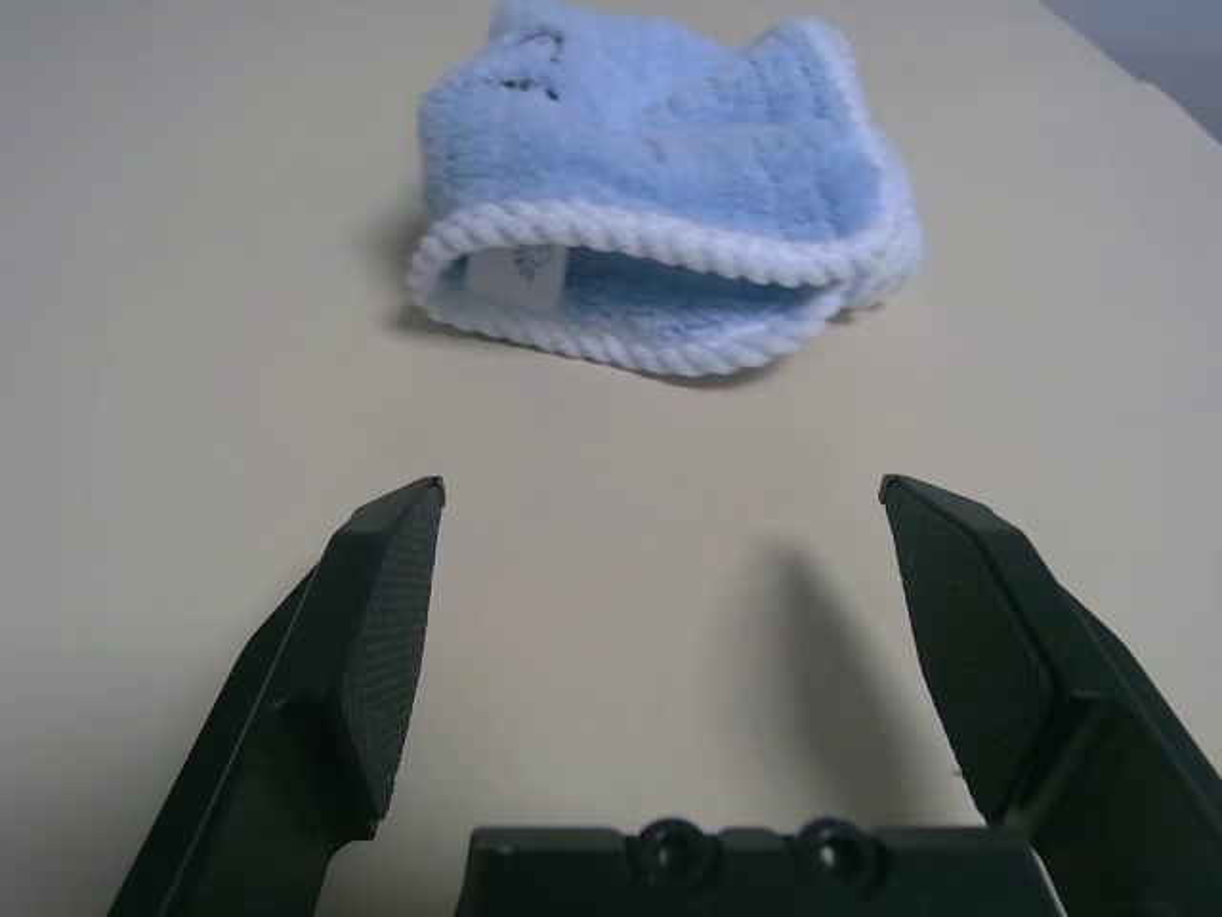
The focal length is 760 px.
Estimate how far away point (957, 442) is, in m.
0.197
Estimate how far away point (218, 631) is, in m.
0.145
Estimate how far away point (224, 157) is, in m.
0.256
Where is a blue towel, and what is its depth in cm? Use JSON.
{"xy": [659, 191], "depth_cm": 17.2}
